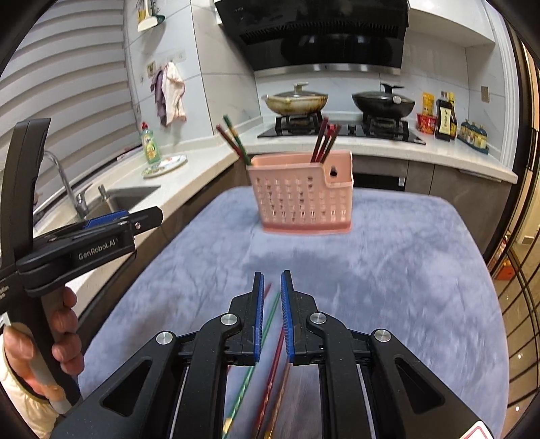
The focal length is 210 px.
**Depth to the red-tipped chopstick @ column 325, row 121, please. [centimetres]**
26.6 cm

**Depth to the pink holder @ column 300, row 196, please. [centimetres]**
36.4 cm

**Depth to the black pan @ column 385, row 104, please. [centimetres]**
67.9 cm

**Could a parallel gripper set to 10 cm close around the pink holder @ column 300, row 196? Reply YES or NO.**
NO

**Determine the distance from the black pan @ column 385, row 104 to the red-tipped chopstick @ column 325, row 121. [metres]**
0.686 m

